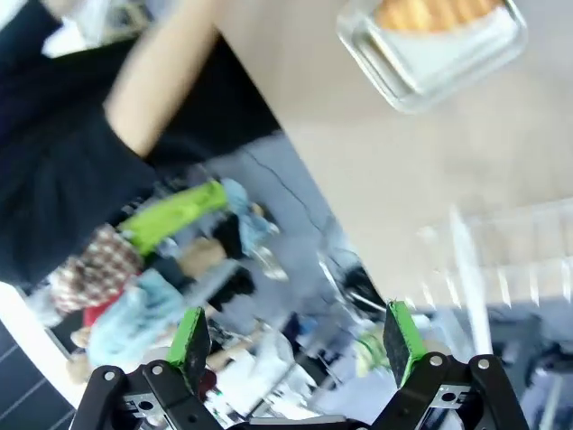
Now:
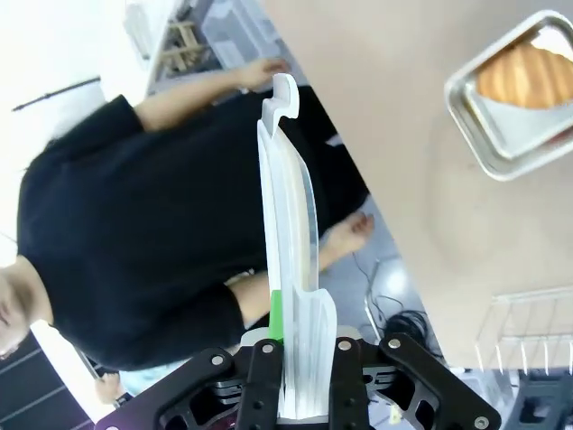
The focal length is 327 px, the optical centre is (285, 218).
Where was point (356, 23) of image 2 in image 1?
out of view
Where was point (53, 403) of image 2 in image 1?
[37, 396]
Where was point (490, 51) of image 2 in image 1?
out of view
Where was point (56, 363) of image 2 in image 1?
[33, 355]
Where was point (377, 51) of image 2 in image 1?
out of view
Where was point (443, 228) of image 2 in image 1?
[362, 166]
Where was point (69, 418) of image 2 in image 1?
[54, 409]
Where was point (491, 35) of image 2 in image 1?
out of view
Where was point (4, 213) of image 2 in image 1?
out of view
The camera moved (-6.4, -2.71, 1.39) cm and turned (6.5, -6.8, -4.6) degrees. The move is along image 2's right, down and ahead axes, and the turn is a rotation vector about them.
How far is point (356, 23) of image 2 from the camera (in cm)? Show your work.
In image 1: out of view, so can't triangulate
Depth by eye ≈ 41.1 cm
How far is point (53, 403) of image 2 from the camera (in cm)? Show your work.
In image 1: (37, 396)
Lens distortion: too large to triangulate
Depth by eye ≈ 413.0 cm
